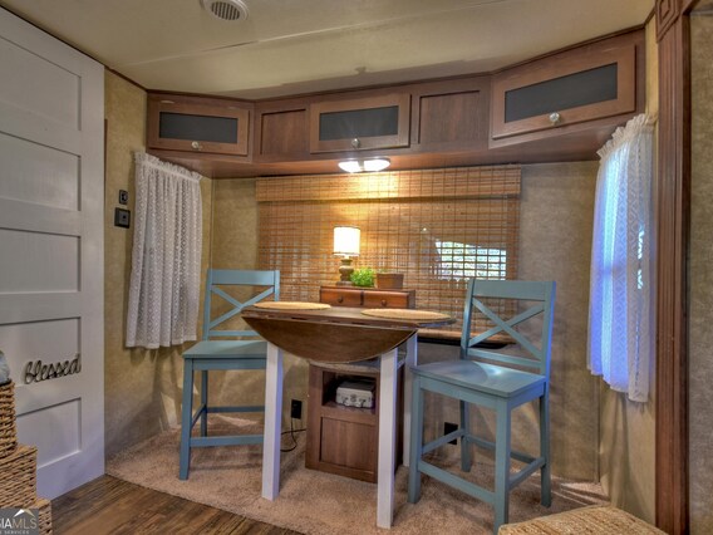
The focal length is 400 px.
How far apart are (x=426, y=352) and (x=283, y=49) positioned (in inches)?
69.5

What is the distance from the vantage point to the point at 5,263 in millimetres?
1650

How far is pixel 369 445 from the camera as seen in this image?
199 cm

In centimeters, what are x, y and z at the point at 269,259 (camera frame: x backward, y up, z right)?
(-273, 6, -60)

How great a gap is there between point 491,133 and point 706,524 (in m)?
1.66

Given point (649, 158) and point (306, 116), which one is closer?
point (649, 158)

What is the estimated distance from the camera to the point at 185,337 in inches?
99.8

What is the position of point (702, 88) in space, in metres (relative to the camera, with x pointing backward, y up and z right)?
(-1.19, 0.54, 1.05)

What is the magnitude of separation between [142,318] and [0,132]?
43.2 inches

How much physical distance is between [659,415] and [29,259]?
2499mm

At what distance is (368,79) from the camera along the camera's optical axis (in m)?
2.08

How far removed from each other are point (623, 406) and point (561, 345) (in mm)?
466

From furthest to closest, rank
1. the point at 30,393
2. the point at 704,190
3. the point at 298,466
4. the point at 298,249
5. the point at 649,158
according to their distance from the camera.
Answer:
1. the point at 298,249
2. the point at 298,466
3. the point at 30,393
4. the point at 649,158
5. the point at 704,190

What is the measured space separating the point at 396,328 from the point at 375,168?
1115 millimetres

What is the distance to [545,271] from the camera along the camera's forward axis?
218 cm

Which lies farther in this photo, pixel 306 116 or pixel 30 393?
pixel 306 116

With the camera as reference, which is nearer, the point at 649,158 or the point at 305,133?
the point at 649,158

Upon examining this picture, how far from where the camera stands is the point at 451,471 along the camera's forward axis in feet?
6.99

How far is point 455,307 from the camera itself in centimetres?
234

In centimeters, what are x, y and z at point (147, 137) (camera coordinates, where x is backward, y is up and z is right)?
(-233, 76, -122)

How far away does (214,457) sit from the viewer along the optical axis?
2.23 metres

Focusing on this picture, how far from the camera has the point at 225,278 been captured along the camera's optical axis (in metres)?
2.35

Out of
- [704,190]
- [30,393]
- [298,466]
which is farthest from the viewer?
[298,466]
